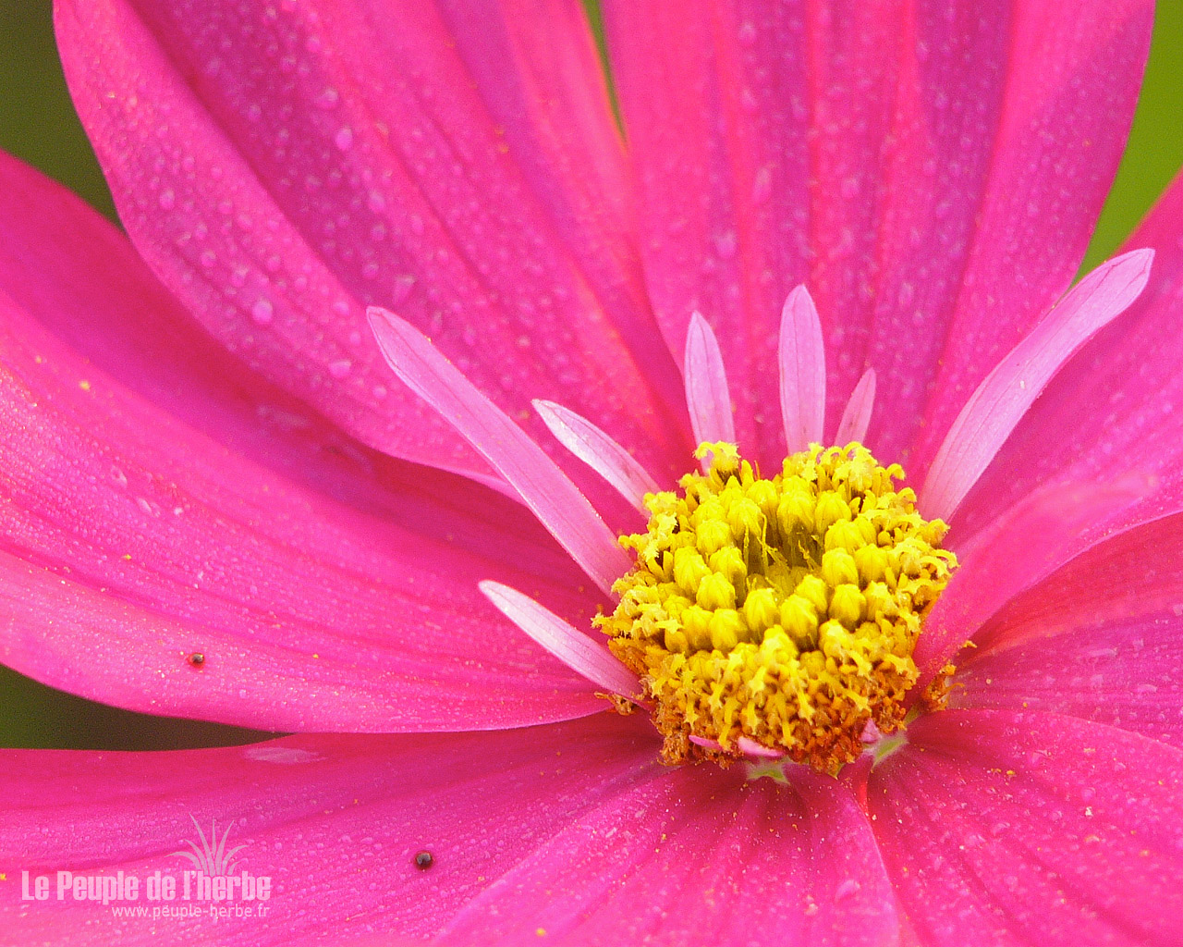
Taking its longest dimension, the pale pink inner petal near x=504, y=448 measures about 1.3 centimetres.
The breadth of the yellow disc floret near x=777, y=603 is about 1.1 centimetres.
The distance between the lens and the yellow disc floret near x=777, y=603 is 7.4 centimetres.
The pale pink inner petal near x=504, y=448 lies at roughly 7.4 centimetres from the camera.
